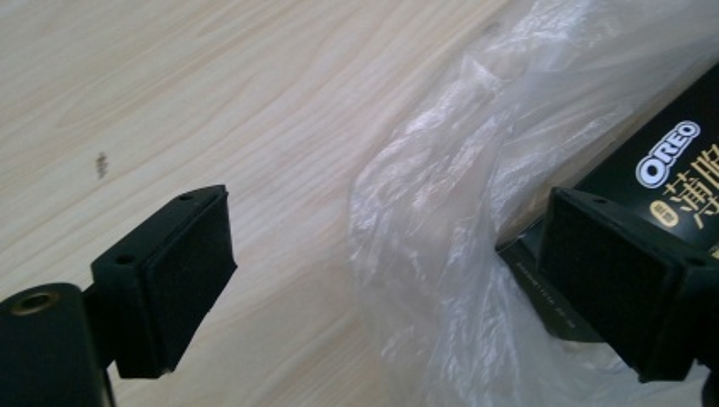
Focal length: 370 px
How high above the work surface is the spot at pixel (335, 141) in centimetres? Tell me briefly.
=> Its height is 0.0 centimeters.
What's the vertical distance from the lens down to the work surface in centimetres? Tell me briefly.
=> It's 19.8 centimeters up.
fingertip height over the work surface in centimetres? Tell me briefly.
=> I'd estimate 8.9 centimeters.
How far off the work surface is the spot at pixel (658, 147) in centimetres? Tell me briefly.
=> Its height is 4.9 centimeters.
